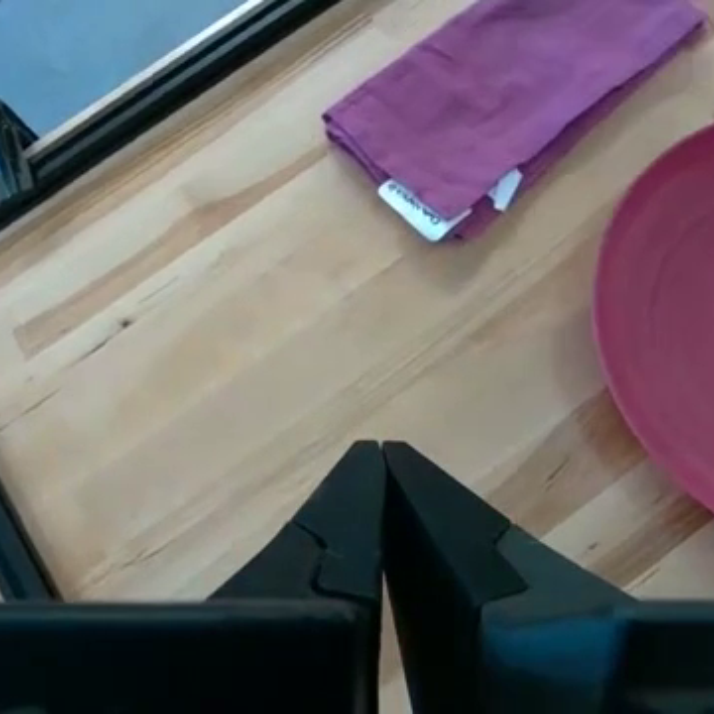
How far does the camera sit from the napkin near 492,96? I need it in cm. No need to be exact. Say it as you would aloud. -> forty-one centimetres
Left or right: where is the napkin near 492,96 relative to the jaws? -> right
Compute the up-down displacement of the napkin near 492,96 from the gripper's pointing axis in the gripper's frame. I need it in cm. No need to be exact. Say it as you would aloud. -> up by eight centimetres
